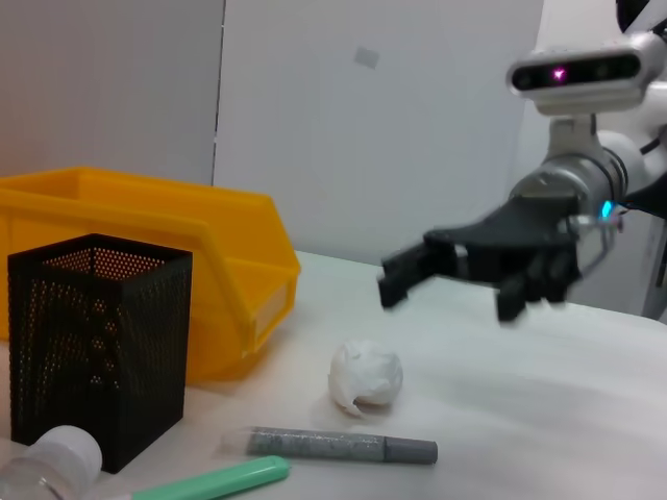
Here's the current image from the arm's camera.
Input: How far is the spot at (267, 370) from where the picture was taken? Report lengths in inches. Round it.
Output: Around 19 in
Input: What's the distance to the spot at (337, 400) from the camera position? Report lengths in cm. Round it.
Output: Around 44 cm
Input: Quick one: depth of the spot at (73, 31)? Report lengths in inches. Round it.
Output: Around 23 in
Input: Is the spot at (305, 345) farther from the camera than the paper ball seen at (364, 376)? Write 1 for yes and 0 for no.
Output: 1
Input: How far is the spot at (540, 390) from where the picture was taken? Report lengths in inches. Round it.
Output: Around 20 in
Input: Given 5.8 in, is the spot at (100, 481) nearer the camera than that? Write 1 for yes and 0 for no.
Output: 0
